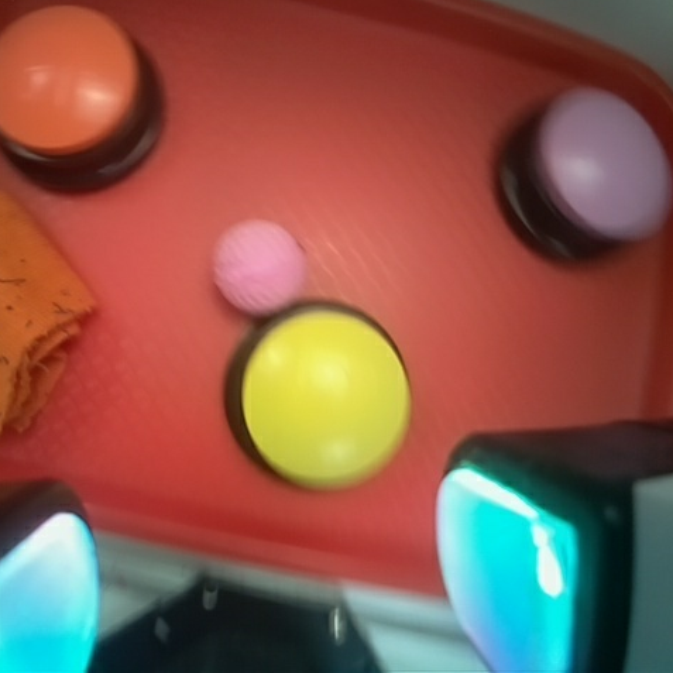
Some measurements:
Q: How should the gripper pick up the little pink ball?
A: Close the fingers gently around its sides so it doesn't roll away or get squashed.
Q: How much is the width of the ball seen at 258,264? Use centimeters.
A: 4
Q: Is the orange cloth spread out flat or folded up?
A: Folded up
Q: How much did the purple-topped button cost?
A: Can't tell from the photo
